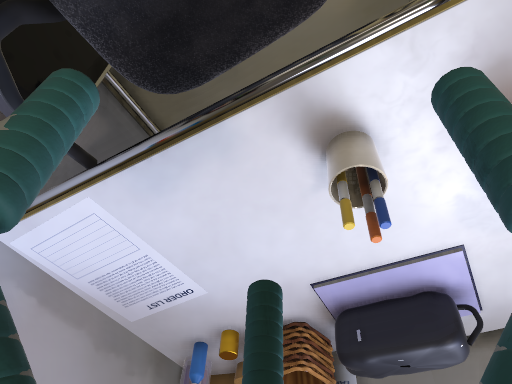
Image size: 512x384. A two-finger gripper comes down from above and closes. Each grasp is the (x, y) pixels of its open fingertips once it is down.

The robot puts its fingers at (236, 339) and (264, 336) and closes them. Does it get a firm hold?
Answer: No

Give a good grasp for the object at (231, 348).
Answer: [[215, 340], [244, 343]]

